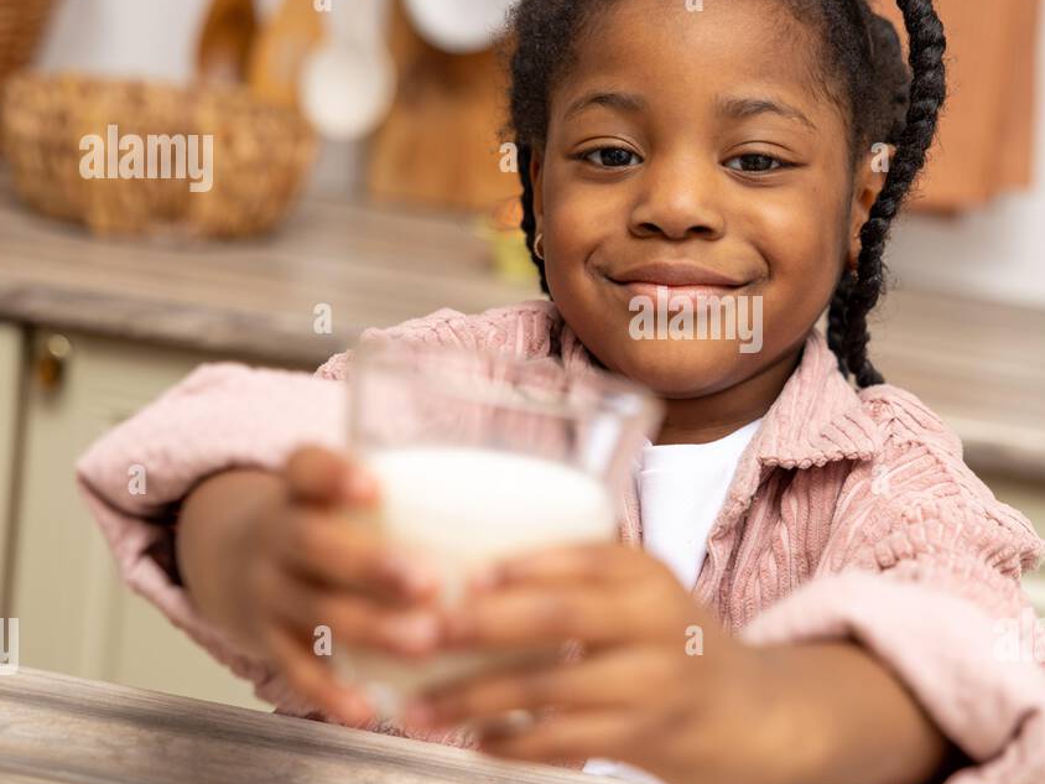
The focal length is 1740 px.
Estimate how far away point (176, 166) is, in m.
1.683
